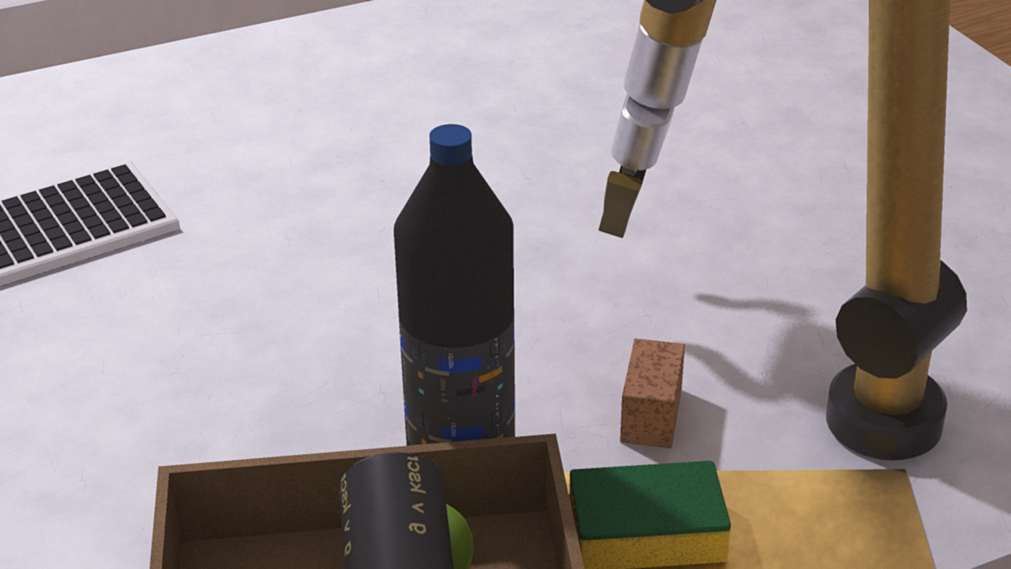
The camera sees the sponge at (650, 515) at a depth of 1.23 meters.
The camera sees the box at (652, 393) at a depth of 1.33 meters.
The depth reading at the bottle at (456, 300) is 1.18 meters.
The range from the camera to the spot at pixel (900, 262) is 1.25 meters.
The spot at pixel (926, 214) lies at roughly 1.23 meters from the camera.
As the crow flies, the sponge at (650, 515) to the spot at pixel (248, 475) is 0.30 meters.
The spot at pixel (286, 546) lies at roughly 1.26 meters from the camera.
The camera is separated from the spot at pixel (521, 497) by 1.27 meters.
